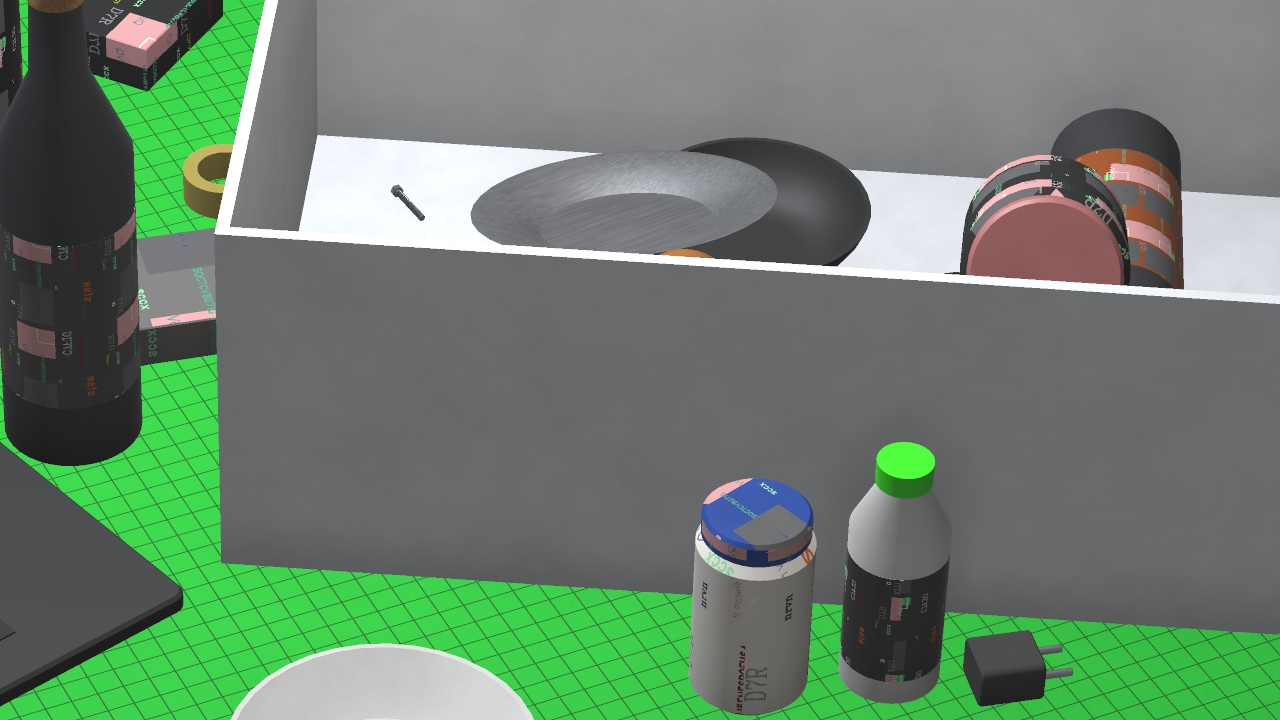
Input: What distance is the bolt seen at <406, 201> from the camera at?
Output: approx. 3.11 m
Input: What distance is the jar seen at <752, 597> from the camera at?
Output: approx. 2.72 m
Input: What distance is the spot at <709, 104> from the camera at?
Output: approx. 3.14 m
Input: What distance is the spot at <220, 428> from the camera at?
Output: approx. 2.80 m
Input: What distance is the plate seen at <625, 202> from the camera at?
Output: approx. 3.02 m
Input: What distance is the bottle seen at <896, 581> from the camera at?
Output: approx. 2.74 m
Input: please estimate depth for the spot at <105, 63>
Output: approx. 3.21 m
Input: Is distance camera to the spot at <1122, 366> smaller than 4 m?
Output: yes
